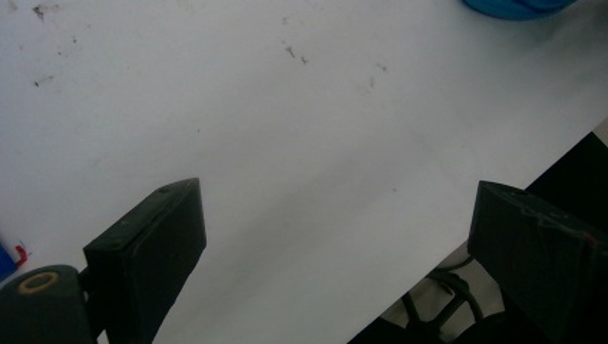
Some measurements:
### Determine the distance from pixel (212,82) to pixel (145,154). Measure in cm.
6

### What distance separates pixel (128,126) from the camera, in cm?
18

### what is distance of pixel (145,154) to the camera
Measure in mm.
175

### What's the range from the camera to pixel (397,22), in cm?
21

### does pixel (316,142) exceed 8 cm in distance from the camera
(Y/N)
Y

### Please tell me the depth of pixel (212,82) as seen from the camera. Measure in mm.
185

